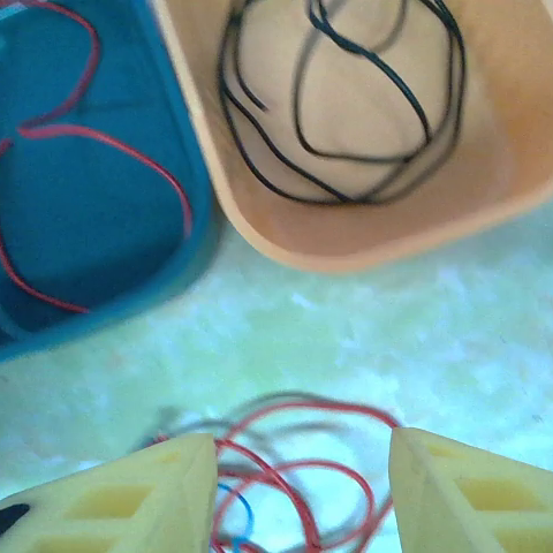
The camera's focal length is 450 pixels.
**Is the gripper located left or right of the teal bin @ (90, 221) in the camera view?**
right

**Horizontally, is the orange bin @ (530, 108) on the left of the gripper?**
no

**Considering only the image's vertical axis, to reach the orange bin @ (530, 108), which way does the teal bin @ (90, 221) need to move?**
up

